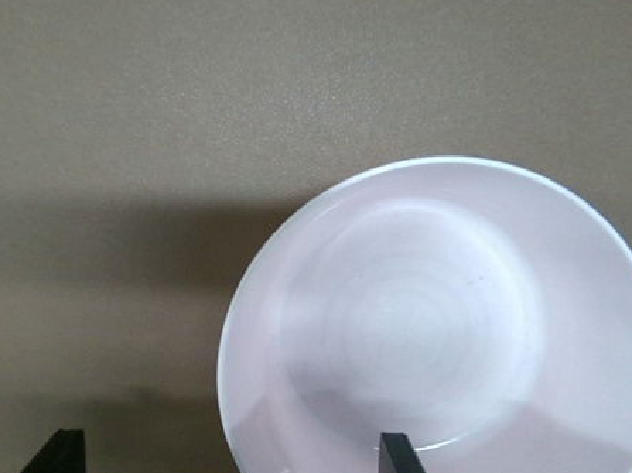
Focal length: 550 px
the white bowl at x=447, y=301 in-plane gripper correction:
right by 7 cm, up by 4 cm
